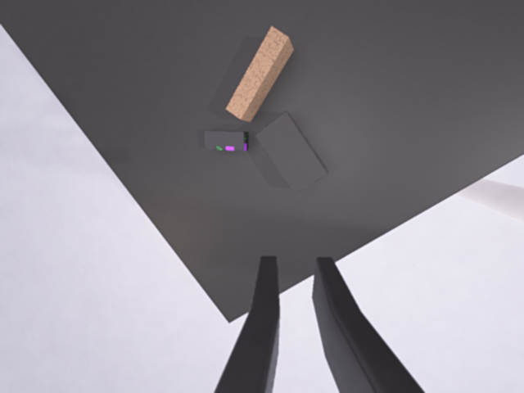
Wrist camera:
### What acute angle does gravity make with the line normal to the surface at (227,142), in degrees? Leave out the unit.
0

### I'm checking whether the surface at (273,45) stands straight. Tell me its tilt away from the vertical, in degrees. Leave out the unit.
90

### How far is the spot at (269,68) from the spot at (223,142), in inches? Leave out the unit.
4.1

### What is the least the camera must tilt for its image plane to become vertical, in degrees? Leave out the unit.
71

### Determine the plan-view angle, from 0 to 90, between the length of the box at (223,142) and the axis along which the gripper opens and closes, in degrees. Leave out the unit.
1

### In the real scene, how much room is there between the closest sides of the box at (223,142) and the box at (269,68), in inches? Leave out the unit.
0.5

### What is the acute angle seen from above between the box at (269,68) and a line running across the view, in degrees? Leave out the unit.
56

